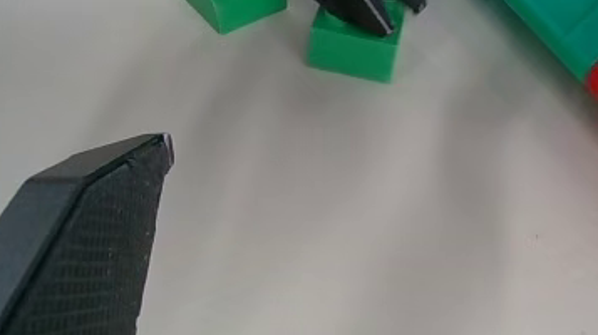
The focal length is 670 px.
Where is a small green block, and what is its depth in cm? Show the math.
Position in the image: (340, 49)
Edge pixels: (312, 27), (399, 44)
Size in the image = √((399 − 312)² + (44 − 27)²) = 89 px
Actual size ≈ 3.1 cm
Depth = focal length × actual size ÷ size in the image = 670 × 3.1 ÷ 89 = 23.3 cm
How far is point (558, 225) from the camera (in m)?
0.208
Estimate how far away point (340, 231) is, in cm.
20.0
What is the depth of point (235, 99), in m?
0.233
